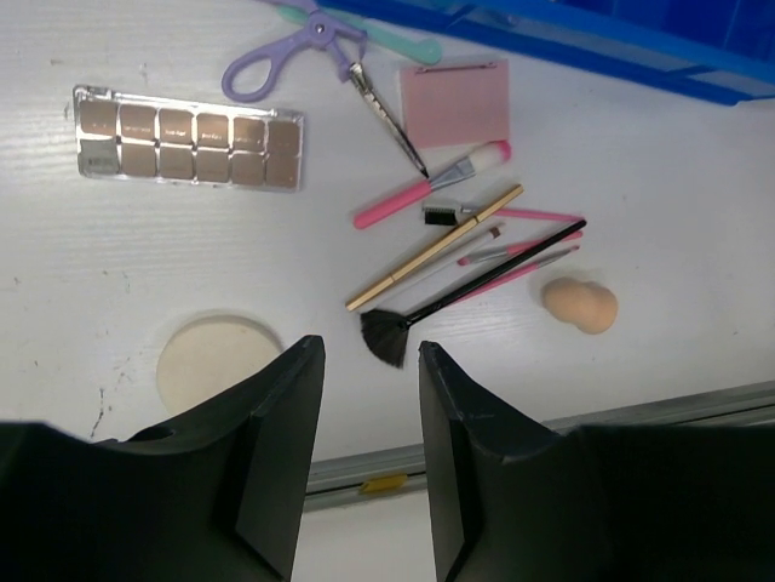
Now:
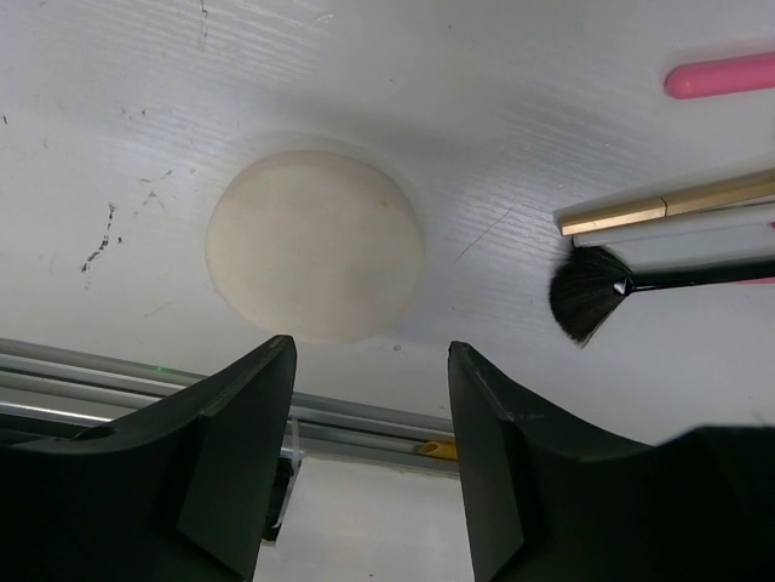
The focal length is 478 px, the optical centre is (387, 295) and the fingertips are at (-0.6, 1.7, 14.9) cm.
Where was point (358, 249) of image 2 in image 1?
[241, 359]
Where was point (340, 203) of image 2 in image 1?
[222, 338]
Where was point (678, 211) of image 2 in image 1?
[399, 276]
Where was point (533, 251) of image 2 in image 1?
[341, 326]
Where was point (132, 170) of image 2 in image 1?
[108, 365]
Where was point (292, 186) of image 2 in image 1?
[195, 338]
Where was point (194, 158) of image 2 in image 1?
[140, 346]
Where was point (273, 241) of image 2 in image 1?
[194, 372]
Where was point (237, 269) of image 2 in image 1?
[180, 396]
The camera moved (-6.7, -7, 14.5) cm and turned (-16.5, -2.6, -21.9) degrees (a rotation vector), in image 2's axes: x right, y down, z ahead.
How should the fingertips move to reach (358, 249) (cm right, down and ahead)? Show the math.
In image 1: (241, 359)
Lens distortion: small
Corrected for the turn = (241, 359) rotated by (16.5, 2.6, 21.9) degrees = (274, 168)
Shift in x = 274 - 358 = -84 px
Pixels from centre = 274 - 387 = -113 px
Depth = (focal length * move right - pixels from centre * move ahead) / shift = (478 * (-6.7) - (-113) * 14.5) / (-84) = (-3202.6 - (-1638.5)) / (-84) = -1564.1 / (-84) = 18.6 cm
Right of the camera = (x - centre x) * depth / focal length = (358 - 387) * 18.6 / 478 = -1.1 cm
Down from the camera = (y - centre y) * depth / focal length = (249 - 295) * 18.6 / 478 = -1.8 cm
Offset = (right, down, depth) - fingertips = (-1.1, -1.8, 18.6) - (-0.6, 1.7, 14.9) = (-0.5, -3.5, 3.7) cm
Between the fingers? no
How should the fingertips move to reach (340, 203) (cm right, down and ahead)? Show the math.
In image 1: (222, 338)
Lens distortion: small
Corrected for the turn = (222, 338) rotated by (16.5, 2.6, 21.9) degrees = (263, 140)
Shift in x = 263 - 340 = -77 px
Pixels from centre = 263 - 387 = -124 px
Depth = (focal length * move right - pixels from centre * move ahead) / shift = (478 * (-6.7) - (-124) * 14.5) / (-77) = (-3202.6 - (-1798)) / (-77) = -1404.6 / (-77) = 18.2 cm
Right of the camera = (x - centre x) * depth / focal length = (340 - 387) * 18.2 / 478 = -1.8 cm
Down from the camera = (y - centre y) * depth / focal length = (203 - 295) * 18.2 / 478 = -3.5 cm
Offset = (right, down, depth) - fingertips = (-1.8, -3.5, 18.2) - (-0.6, 1.7, 14.9) = (-1.2, -5.2, 3.3) cm
Between the fingers? no
